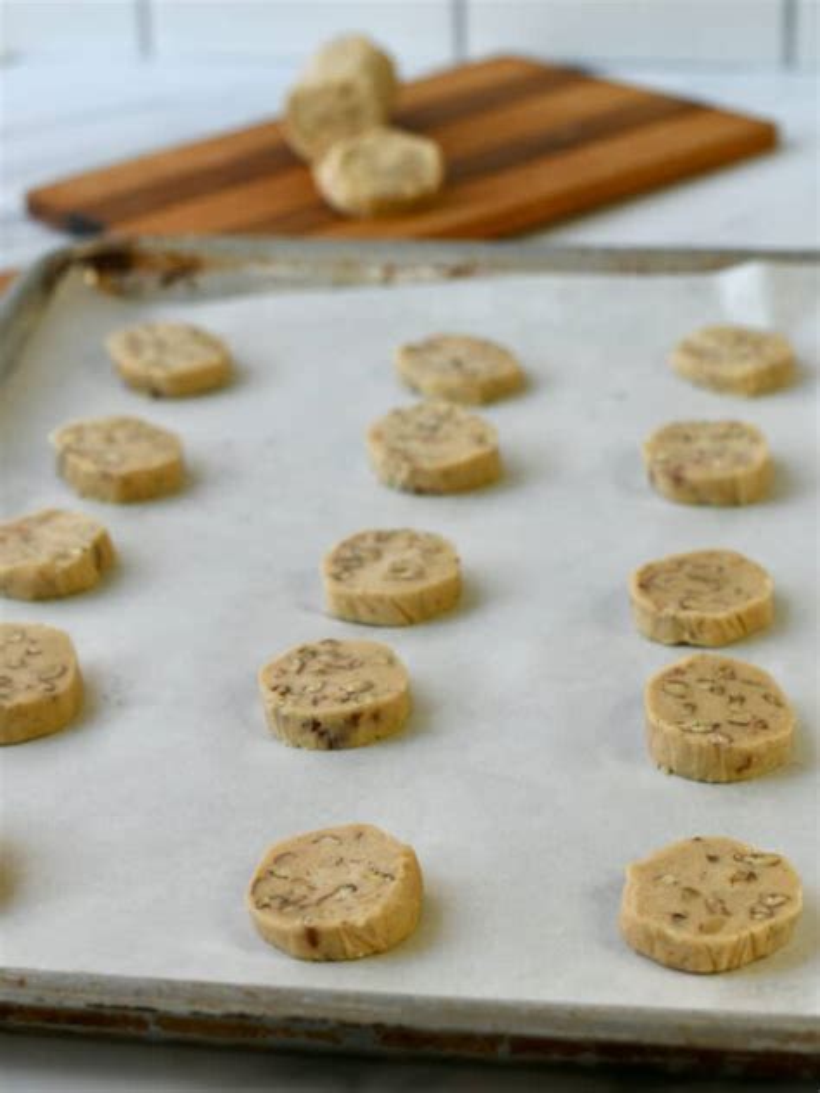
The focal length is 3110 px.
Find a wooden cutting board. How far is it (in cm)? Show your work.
Pixel: (480, 135)
Endpoints: (33, 208), (770, 125)
Size in pixels = √((770 - 33)² + (208 - 125)²) = 742 px
Real size ≈ 29.8 cm
Distance from the camera = focal length × real size / size in pixels = 3110 × 29.8 / 742 = 124.9 cm
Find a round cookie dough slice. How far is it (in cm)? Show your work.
Pixel: (710, 905)
Endpoints: (621, 910), (801, 898)
Size in pixels = √((801 - 621)² + (910 - 898)²) = 180 px
Real size ≈ 4.6 cm
Distance from the camera = focal length × real size / size in pixels = 3110 × 4.6 / 180 = 79.5 cm
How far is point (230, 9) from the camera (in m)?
1.496
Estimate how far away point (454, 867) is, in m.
0.828
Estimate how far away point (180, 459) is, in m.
1.003
